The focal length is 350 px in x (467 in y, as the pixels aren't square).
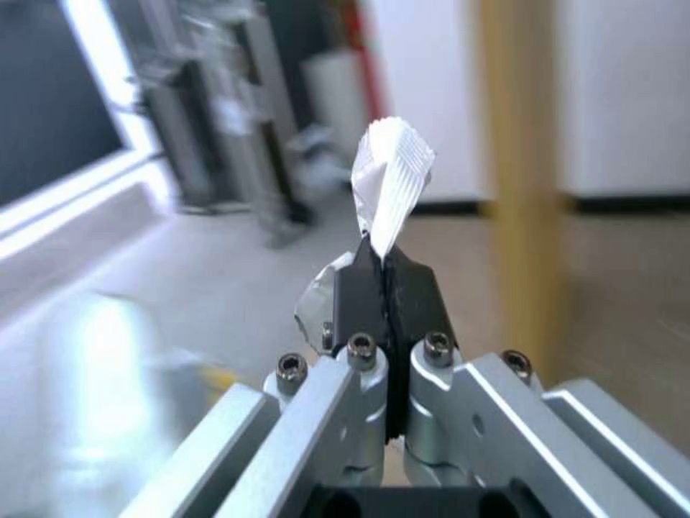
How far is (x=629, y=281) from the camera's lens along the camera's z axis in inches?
24.08

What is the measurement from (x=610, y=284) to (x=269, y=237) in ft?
3.165

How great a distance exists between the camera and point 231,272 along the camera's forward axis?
44.78 inches

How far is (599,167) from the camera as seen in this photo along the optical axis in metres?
0.876

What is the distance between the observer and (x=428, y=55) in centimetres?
100.0

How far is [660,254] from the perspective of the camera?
2.063ft

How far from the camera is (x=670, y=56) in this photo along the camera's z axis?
2.467 feet

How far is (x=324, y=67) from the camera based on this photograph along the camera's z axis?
142.9 cm

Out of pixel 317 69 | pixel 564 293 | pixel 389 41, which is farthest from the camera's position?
pixel 317 69

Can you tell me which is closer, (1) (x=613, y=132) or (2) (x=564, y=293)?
(2) (x=564, y=293)

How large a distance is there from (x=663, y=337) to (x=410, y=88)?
78.3 cm

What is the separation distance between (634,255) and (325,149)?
4.079ft

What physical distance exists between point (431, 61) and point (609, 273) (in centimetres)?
62.5

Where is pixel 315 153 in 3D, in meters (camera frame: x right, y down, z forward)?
(-0.149, -0.381, 1.688)

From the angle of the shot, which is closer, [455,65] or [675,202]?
[675,202]

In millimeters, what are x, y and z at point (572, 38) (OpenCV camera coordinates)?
(542, -395, 823)

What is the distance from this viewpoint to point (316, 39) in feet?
4.673

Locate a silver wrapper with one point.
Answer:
[392,183]
